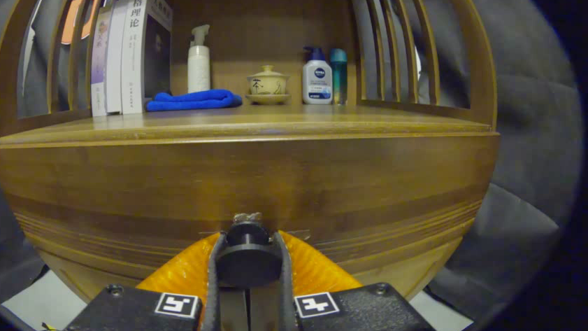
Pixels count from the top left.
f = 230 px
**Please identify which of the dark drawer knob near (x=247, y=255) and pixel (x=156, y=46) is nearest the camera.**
dark drawer knob near (x=247, y=255)

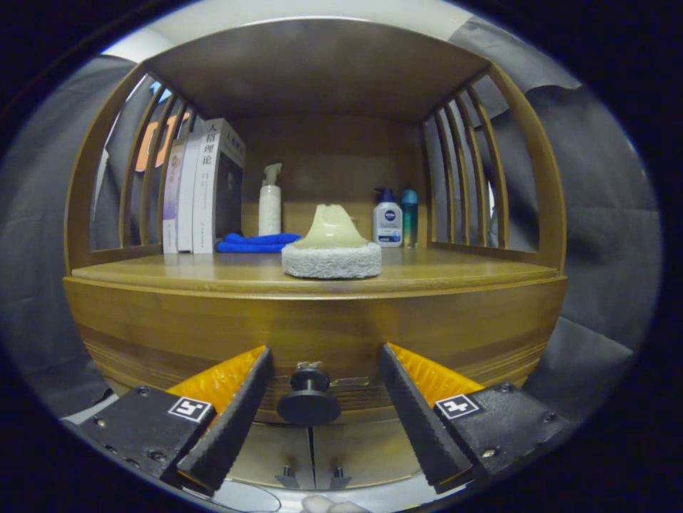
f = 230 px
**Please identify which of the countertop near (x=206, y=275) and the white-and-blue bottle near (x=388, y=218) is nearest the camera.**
countertop

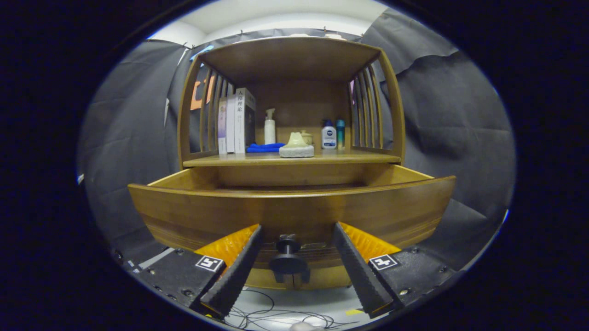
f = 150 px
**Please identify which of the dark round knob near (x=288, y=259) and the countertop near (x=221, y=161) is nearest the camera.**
dark round knob

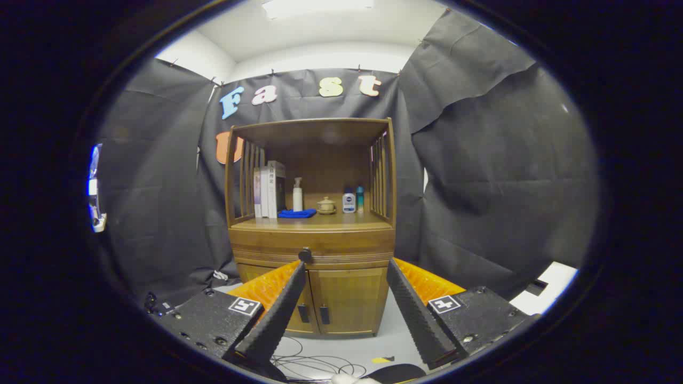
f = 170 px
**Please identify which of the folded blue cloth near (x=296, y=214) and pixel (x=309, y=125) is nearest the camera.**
pixel (x=309, y=125)

